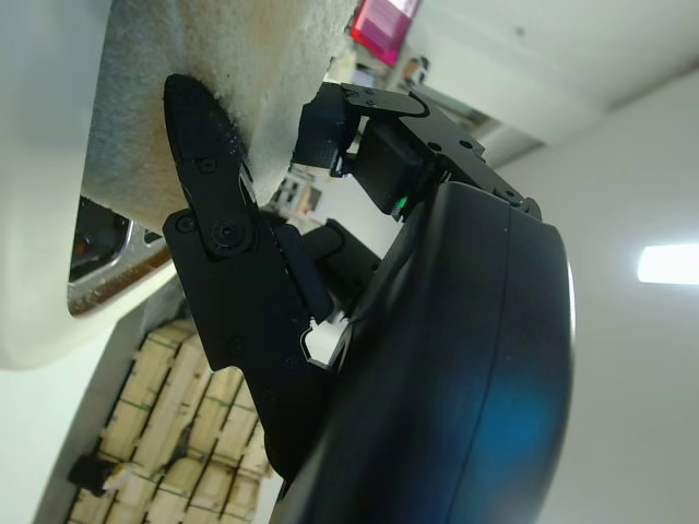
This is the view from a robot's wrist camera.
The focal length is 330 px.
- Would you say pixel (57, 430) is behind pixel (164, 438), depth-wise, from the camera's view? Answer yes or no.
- no
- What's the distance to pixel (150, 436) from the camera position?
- approx. 2.49 m
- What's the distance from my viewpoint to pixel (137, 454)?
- approx. 2.47 m
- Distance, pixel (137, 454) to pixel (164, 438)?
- approx. 0.24 m
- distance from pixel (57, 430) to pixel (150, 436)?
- approx. 2.53 m
